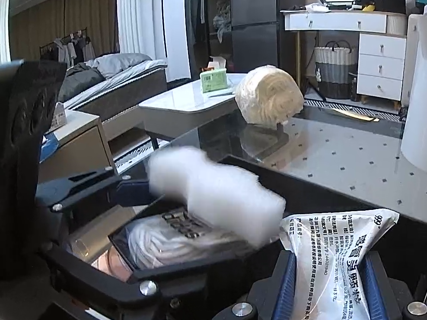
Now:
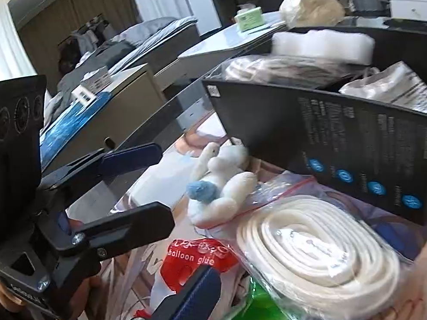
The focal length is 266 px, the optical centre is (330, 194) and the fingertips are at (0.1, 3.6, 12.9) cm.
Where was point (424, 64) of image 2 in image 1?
[388, 256]
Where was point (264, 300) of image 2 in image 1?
out of view
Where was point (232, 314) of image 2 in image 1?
out of view
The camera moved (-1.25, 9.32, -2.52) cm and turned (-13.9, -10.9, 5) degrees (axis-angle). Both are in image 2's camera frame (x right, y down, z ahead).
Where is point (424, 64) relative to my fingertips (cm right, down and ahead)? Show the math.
Match in image 1: (388, 256)
Lens distortion: too large to triangulate
Estimated depth ≈ 18.4 cm
Right of the camera ≈ 7.5 cm
Down from the camera ≈ -10.4 cm
From the fingertips = (right, down, depth) - fingertips = (7.5, -10.4, 18.4) - (0.1, 3.6, 12.9) = (7.4, -14.0, 5.5) cm
Would closing now pinch that exact spot? no
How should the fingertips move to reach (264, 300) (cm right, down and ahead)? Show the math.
Match in image 1: out of view, so can't triangulate
Estimated depth ≈ 11.5 cm
Right of the camera ≈ -3.1 cm
Down from the camera ≈ 4.9 cm
From the fingertips = (right, down, depth) - fingertips = (-3.1, 4.9, 11.5) - (0.1, 3.6, 12.9) = (-3.2, 1.3, -1.4) cm
Would closing now pinch that exact spot? maybe
